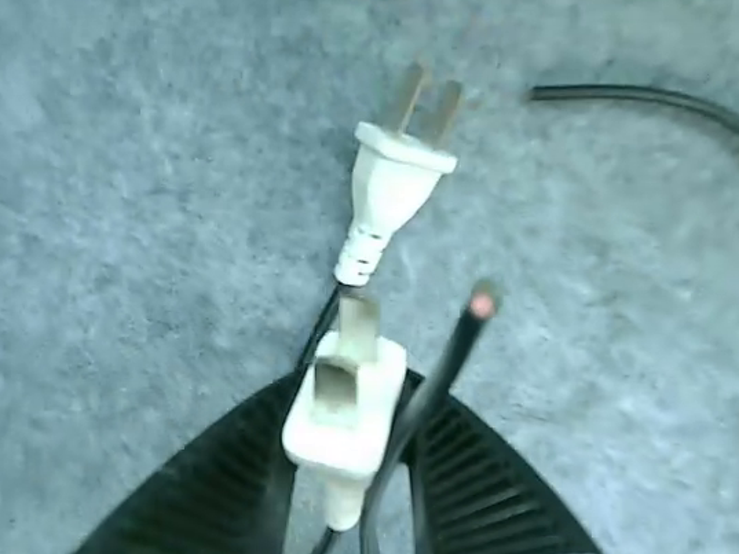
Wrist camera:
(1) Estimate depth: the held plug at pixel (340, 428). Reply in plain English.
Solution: About 10.4 centimetres from the camera.
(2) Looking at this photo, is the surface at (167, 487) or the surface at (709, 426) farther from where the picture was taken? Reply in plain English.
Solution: Looks like the surface at (709, 426).
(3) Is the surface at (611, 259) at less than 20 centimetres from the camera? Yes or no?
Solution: Yes.
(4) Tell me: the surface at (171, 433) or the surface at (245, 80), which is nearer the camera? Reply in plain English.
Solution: The surface at (245, 80) is closest.
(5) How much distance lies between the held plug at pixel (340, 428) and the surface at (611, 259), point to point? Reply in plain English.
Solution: Roughly 9.5 centimetres.
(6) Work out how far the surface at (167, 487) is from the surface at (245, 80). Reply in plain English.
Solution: I'd say 9.9 centimetres.
